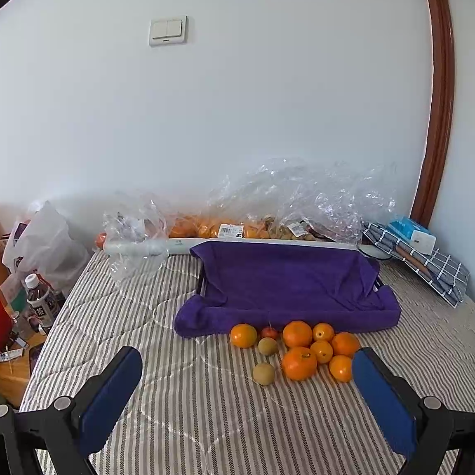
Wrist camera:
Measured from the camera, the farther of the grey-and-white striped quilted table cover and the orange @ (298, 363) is the orange.
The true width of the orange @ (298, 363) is 4 cm.
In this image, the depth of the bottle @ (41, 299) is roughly 38 cm.
